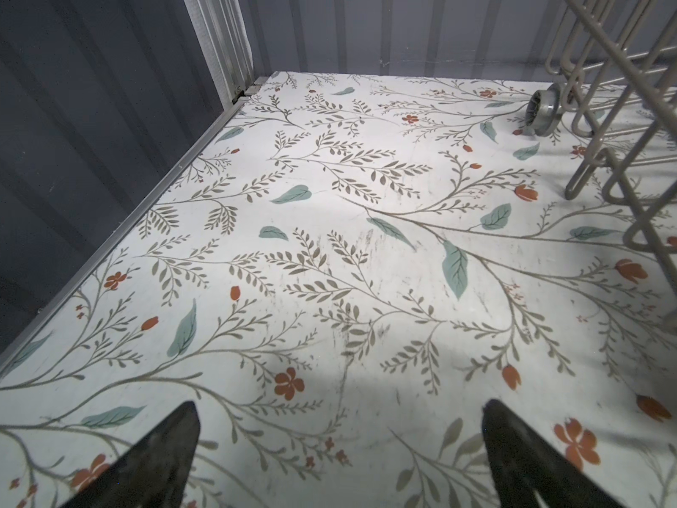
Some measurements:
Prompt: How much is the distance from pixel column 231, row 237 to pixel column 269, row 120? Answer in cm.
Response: About 15.2 centimeters

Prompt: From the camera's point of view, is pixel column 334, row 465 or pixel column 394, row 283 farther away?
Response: Pixel column 394, row 283

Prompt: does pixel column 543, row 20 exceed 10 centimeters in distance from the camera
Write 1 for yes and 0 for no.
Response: 1

